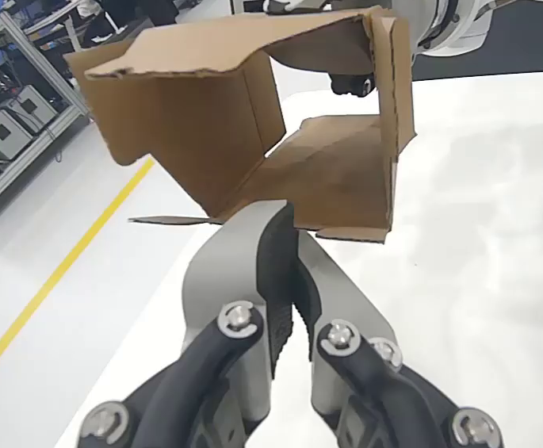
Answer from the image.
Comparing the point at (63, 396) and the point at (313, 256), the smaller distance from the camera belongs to the point at (313, 256).
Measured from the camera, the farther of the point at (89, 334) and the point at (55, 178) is the point at (55, 178).
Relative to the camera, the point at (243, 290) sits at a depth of ten centimetres.
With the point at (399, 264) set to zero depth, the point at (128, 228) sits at one hundred forty-nine centimetres.
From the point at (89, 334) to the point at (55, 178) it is one hundred fifty-five centimetres.
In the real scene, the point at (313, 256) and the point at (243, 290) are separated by three centimetres, point to point.
